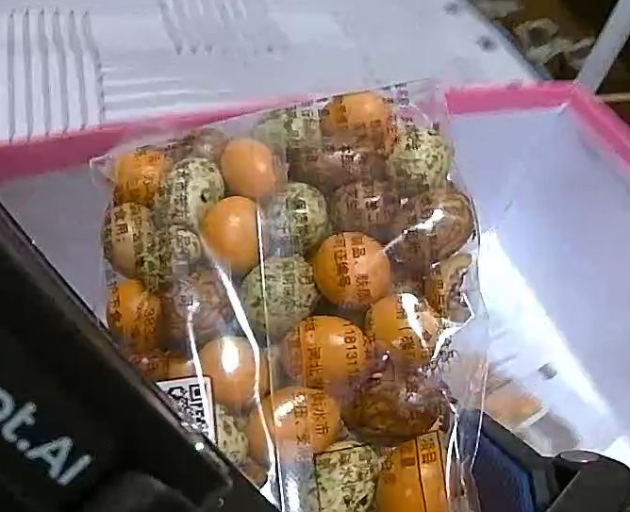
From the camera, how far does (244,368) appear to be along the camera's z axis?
4.71 inches

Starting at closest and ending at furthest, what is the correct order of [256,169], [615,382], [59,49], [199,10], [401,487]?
[401,487] < [256,169] < [615,382] < [59,49] < [199,10]

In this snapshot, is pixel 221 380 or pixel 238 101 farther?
pixel 238 101

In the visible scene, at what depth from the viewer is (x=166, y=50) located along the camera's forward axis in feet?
1.37

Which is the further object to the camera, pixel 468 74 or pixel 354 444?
pixel 468 74

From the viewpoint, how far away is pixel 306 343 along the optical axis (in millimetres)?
122

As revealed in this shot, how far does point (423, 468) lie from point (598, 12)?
1.60 m

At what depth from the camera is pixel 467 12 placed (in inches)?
21.65

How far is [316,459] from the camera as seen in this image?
11.4 cm

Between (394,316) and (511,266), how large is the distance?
0.845 ft

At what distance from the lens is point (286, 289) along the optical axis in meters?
0.13

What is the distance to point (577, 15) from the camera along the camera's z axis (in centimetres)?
145.5

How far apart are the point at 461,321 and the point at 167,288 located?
0.05 m

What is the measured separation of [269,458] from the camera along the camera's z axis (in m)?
0.11

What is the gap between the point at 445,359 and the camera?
12.3cm

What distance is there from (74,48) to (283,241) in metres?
0.33

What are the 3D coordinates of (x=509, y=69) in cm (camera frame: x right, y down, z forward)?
(14.8, -14.1, 50.5)

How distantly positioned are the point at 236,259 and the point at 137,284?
2.0 centimetres

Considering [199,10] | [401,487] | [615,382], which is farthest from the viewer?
[199,10]

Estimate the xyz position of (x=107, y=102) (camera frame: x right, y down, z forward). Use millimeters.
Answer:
(-115, -86, 375)

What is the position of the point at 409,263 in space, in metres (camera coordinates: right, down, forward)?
(0.018, 0.001, 0.132)

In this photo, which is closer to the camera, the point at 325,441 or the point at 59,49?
the point at 325,441

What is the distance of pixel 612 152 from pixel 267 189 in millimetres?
218
